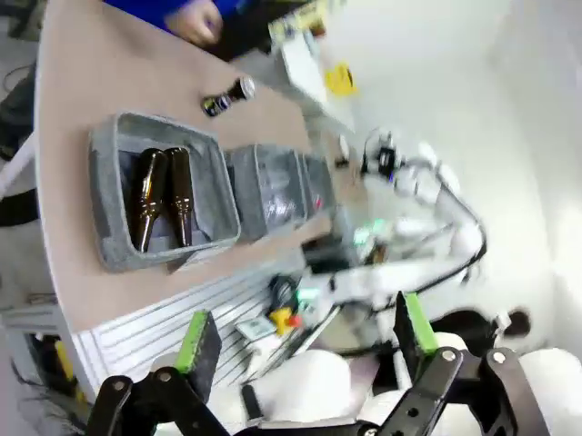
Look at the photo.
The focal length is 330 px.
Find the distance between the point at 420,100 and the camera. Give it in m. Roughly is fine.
3.3 m
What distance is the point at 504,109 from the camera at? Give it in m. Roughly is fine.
2.9 m
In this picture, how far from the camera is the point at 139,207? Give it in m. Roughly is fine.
0.5 m
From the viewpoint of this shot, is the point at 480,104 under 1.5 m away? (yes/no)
No
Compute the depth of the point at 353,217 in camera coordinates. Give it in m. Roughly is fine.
2.4 m
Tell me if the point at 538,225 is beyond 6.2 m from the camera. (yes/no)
No
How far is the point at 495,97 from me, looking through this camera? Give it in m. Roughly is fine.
3.0 m
